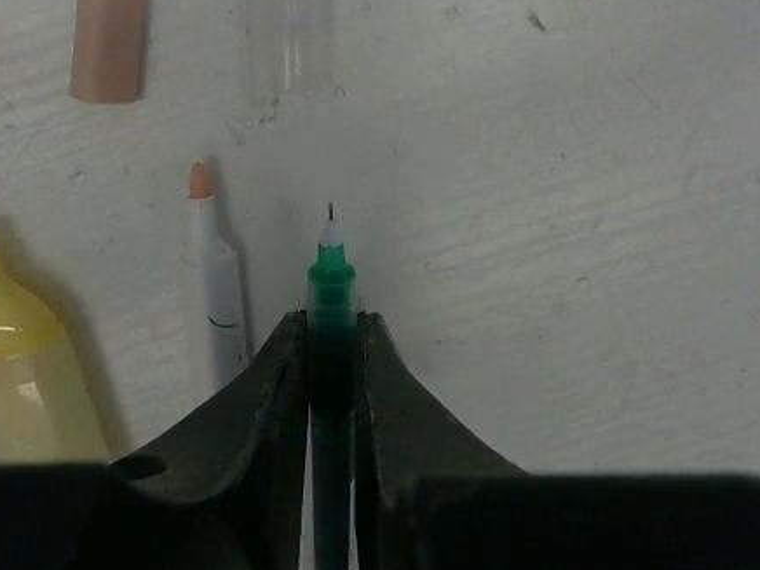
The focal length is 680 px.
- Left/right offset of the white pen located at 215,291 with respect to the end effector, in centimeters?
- Around 3 cm to the left.
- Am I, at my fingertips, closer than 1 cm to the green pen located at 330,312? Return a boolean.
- false
